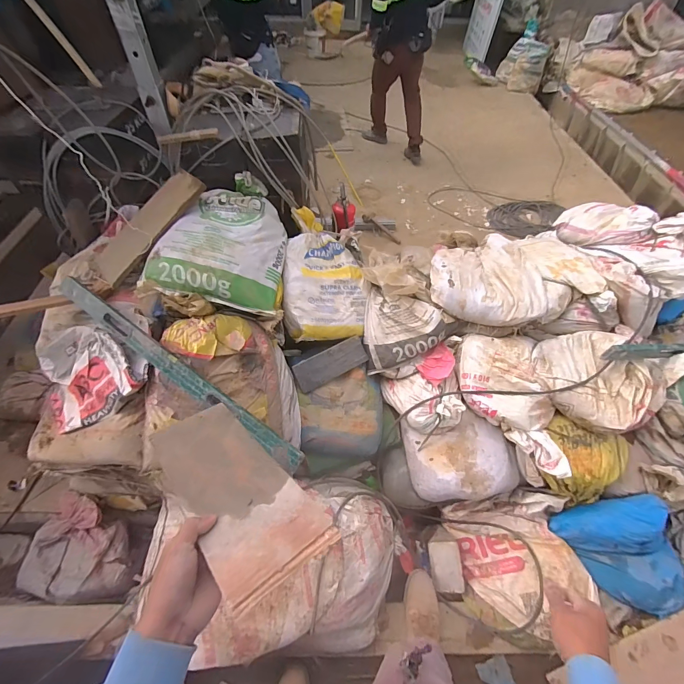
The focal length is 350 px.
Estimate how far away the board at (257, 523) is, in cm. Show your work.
Opposite edges: (189, 416), (280, 584)
Real size: about 26.2 cm
Apparent size = sqrt((280 - 189)^2 + (584 - 416)^2) = 191 px
Depth = focal length * real size / apparent size = 350 * 26.2 / 191 = 48.0 cm
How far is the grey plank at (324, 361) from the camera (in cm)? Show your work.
Opposite edges: (294, 379), (362, 344)
Real size: about 28.4 cm
Apparent size = sqrt((362 - 294)^2 + (379 - 344)^2) = 76 px
Depth = focal length * real size / apparent size = 350 * 28.4 / 76 = 130.8 cm
